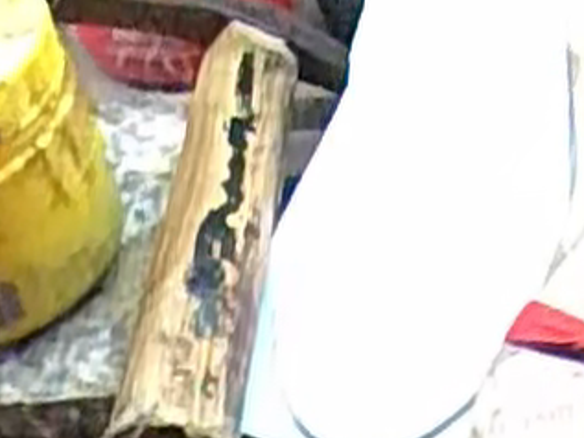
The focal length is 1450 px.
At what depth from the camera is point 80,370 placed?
18.68 inches

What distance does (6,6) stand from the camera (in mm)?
457

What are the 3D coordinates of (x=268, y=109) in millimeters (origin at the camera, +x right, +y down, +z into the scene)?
(-8, -38, 506)

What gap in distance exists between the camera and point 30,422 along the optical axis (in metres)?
0.472

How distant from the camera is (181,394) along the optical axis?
398mm

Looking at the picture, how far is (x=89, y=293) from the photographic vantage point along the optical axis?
0.488 meters

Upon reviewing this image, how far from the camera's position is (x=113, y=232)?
486 millimetres

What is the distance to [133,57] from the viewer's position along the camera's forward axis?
59.9 centimetres

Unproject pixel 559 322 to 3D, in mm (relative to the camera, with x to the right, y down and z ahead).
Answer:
(76, 30, 410)

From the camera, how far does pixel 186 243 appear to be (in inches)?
17.43

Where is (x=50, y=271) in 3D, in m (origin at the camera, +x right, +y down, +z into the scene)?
(-0.075, 0.016, 0.467)

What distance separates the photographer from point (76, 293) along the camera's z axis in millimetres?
480

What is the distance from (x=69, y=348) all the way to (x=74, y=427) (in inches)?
1.04

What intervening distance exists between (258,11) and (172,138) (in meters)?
0.059
